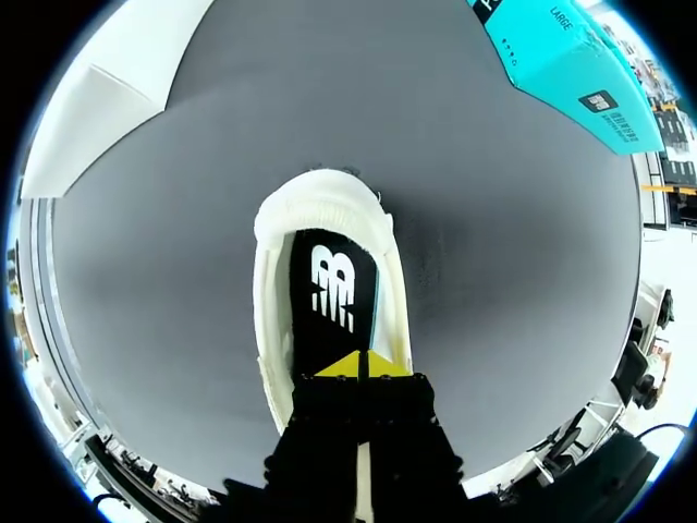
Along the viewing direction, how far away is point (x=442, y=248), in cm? 19.1
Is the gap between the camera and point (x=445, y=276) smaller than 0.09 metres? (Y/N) N.
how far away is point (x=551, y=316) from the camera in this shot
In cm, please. 22.7
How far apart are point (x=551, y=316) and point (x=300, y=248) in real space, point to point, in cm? 31.4
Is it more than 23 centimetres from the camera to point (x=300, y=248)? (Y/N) N.
